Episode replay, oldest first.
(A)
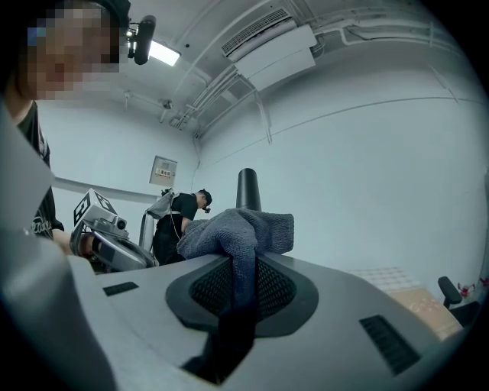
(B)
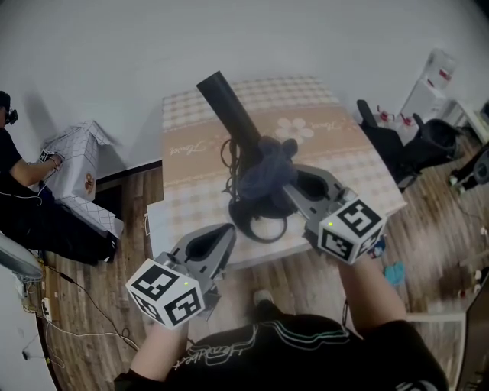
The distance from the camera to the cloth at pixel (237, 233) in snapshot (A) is nine centimetres.
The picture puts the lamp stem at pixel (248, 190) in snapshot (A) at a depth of eighteen centimetres.
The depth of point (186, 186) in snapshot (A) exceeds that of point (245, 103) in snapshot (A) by fifty-seven centimetres.
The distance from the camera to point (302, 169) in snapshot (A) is one hundred two centimetres.
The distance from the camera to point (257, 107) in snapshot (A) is one hundred fifty-six centimetres.
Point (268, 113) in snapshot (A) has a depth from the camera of one hundred forty-one centimetres.
